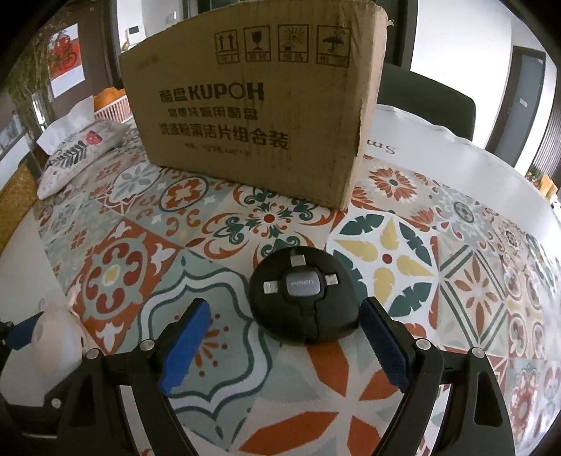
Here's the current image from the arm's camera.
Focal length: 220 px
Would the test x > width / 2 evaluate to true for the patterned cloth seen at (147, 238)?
No.

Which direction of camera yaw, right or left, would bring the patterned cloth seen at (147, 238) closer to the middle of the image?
Left.

